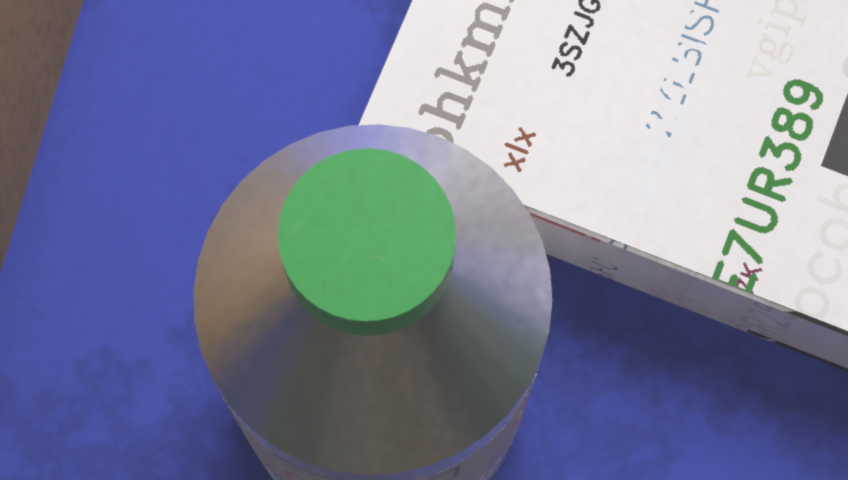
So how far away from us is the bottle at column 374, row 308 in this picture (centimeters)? ~32.4 centimetres
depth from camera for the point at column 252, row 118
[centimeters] ~50.0 centimetres
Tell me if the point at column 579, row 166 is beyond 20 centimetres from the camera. Yes
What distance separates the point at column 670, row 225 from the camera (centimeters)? ~45.9 centimetres
